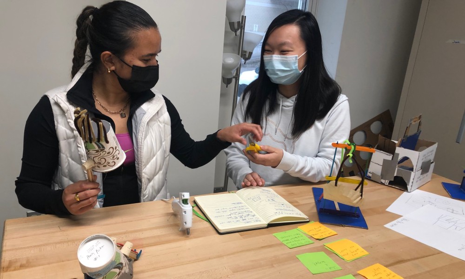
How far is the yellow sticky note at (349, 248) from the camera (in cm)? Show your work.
Edge pixels: (324, 244), (369, 253)
Physical span ≈ 13.8 cm
Apparent span = √((369 − 324)² + (253 − 244)²) = 46 px
Focal length ≈ 300 px
Depth = focal length × physical span / apparent span = 300 × 13.8 / 46 = 90.0 cm
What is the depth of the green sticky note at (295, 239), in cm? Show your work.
Edge pixels: (273, 234), (313, 242)
Physical span ≈ 13.0 cm
Apparent span = √((313 − 273)² + (242 − 234)²) = 41 px
Depth = focal length × physical span / apparent span = 300 × 13.0 / 41 = 95.1 cm
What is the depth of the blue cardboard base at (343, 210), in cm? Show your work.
Edge pixels: (312, 187), (367, 228)
Physical span ≈ 25.0 cm
Apparent span = √((367 − 312)² + (228 − 187)²) = 69 px
Depth = focal length × physical span / apparent span = 300 × 25.0 / 69 = 108.7 cm
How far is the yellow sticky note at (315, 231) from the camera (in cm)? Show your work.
Edge pixels: (297, 227), (337, 233)
Physical span ≈ 13.3 cm
Apparent span = √((337 − 297)² + (233 − 227)²) = 40 px
Depth = focal length × physical span / apparent span = 300 × 13.3 / 40 = 99.8 cm
